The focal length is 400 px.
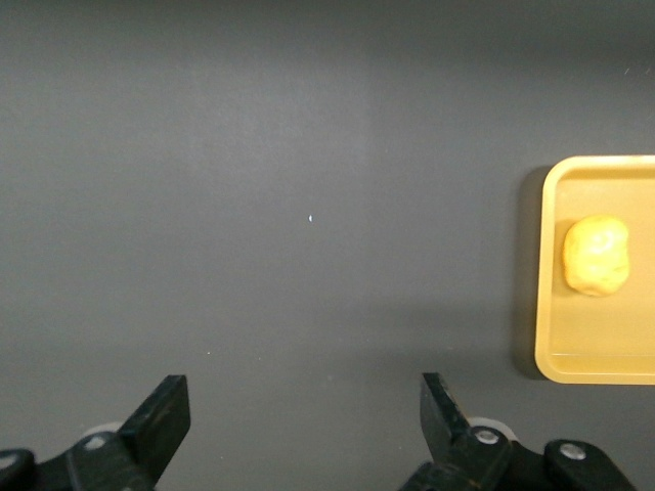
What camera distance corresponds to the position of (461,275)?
1.609 ft

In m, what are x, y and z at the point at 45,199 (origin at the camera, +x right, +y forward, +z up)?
(-0.367, 0.505, 0.064)

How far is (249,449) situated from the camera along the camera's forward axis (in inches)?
20.81

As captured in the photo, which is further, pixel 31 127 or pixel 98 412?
pixel 98 412

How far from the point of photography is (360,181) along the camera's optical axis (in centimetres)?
48.4

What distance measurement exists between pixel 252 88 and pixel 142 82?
137 millimetres

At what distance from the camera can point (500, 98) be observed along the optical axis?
1.529 ft

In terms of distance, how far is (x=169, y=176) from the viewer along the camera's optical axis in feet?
1.622

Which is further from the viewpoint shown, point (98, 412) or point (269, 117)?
point (98, 412)

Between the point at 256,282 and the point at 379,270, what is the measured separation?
15.6cm

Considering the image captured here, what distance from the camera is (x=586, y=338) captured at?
19.25 inches

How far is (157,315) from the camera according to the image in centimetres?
51.5

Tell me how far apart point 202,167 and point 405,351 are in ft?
1.131

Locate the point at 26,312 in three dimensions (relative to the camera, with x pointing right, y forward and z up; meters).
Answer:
(-0.405, 0.523, -0.083)

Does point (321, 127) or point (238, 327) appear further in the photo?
point (238, 327)

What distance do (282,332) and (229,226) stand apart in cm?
15.1

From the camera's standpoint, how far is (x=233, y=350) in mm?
515

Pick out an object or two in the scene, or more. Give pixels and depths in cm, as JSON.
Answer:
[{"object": "tray", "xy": [553, 306], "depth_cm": 48.5}]
